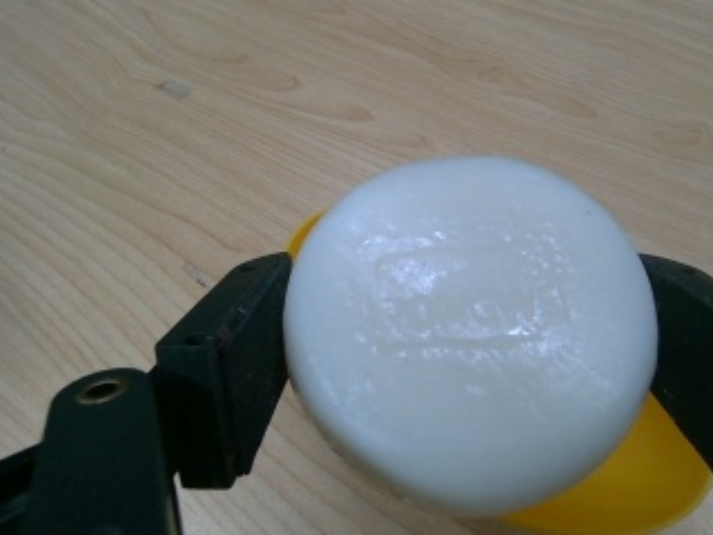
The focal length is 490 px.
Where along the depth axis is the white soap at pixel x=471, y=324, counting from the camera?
The camera is 7.5 cm from the white soap at pixel x=471, y=324.
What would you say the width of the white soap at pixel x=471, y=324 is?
6.0 cm or so.
